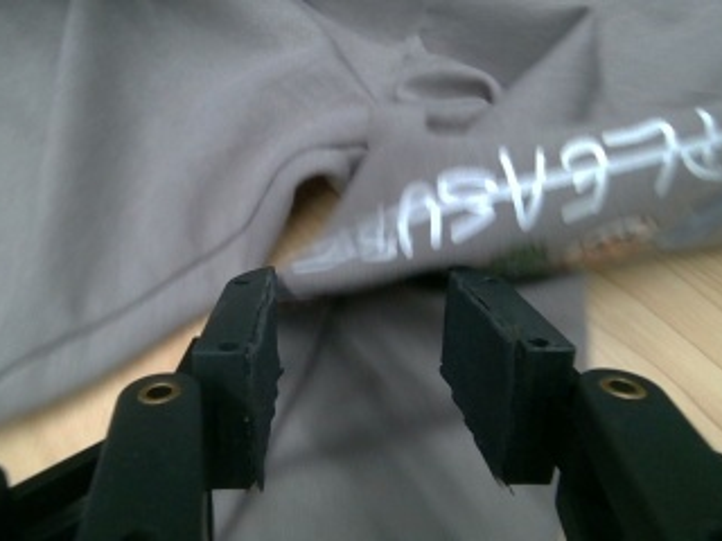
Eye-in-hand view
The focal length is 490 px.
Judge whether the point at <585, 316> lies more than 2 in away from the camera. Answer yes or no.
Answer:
yes
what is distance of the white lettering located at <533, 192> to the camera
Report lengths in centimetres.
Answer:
10.8 cm
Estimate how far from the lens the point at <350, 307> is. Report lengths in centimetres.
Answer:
13.8 cm
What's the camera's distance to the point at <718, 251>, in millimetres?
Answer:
160 mm
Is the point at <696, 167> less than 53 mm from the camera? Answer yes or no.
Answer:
no
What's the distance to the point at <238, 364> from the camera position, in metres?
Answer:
0.068 m
